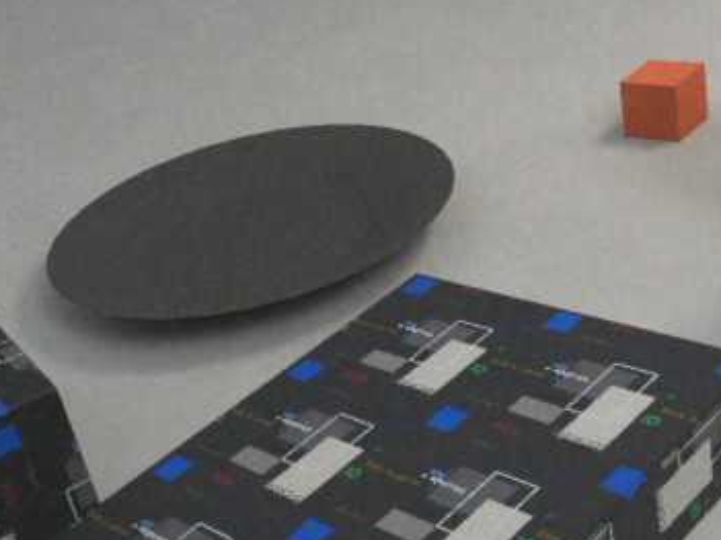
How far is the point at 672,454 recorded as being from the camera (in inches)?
14.45

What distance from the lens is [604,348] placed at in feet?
1.38

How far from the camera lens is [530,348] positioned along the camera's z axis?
0.43 m

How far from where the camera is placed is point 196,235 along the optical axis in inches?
25.34

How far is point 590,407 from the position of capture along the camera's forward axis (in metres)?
0.39

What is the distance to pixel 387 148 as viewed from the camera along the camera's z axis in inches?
26.05
